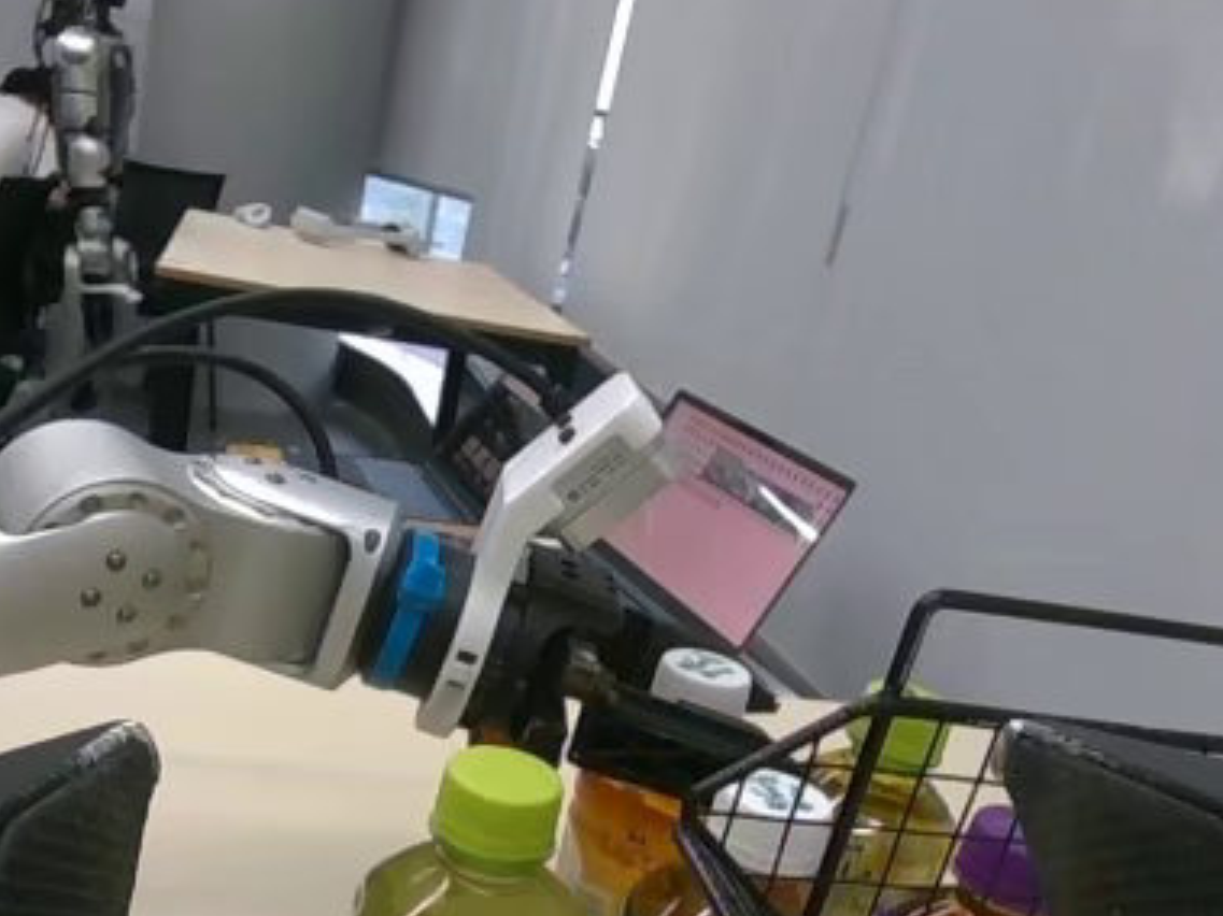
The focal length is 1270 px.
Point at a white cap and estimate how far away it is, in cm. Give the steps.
Pixel: (701, 678)
Endpoints: (660, 668), (750, 692)
Size in pixels = sqrt((750 - 660)**2 + (692 - 668)**2) = 93 px
Real size ~ 2.9 cm
Distance from the camera = focal length * real size / size in pixels = 1270 * 2.9 / 93 = 39.6 cm
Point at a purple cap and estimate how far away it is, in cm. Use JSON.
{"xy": [995, 866], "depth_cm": 32.7}
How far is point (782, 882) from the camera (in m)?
0.275
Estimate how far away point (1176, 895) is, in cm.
8.0
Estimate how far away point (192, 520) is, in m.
0.331
